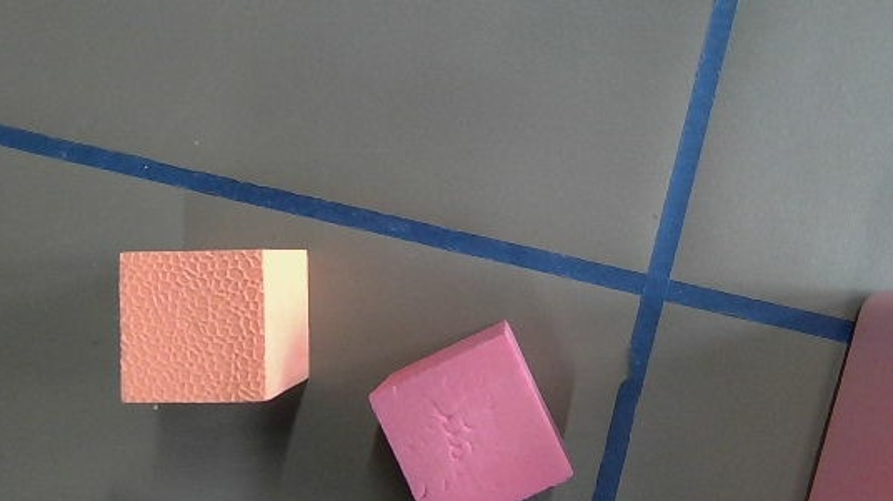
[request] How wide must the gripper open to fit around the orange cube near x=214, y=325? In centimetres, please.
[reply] 8.0 cm.
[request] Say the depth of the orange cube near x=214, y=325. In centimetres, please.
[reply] 30.4 cm.
